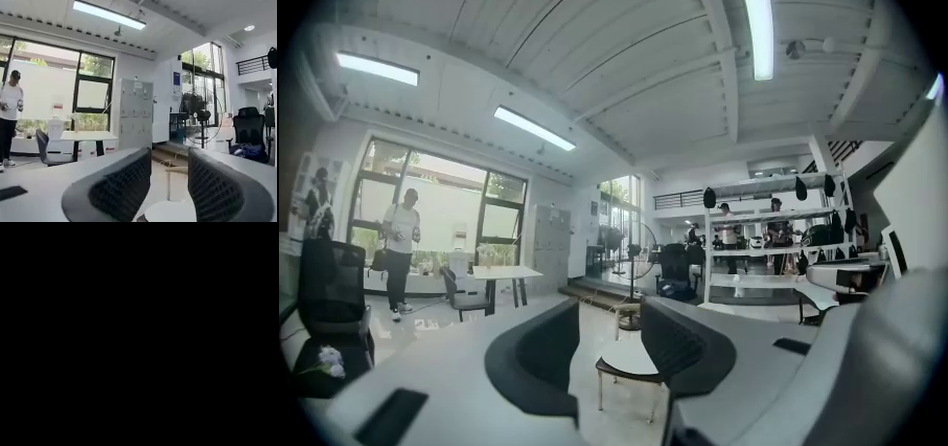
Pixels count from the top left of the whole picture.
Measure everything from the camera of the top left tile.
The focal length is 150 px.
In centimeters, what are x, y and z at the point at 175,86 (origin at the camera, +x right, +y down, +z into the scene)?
(137.3, -87.3, 530.1)

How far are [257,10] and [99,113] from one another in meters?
4.677

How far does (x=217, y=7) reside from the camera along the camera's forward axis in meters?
2.039

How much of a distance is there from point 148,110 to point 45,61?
3.123 meters

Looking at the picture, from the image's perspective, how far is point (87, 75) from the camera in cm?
414.3

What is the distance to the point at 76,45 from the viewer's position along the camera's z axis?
3.734 meters

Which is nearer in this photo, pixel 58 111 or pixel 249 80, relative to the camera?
pixel 58 111

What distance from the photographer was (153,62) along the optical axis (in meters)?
4.778

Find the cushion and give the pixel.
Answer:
(170, 219)

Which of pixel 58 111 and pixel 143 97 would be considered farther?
pixel 143 97

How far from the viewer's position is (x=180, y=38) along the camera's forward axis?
11.486ft

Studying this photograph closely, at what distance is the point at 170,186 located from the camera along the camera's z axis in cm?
236.2

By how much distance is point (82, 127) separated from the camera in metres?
4.258

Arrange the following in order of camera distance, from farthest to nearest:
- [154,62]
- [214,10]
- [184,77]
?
[184,77]
[154,62]
[214,10]

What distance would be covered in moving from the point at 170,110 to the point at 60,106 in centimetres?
345.2

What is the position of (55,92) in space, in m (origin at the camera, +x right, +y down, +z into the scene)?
(-2.220, -0.399, 3.815)

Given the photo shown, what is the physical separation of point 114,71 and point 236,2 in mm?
3600

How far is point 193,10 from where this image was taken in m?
2.263
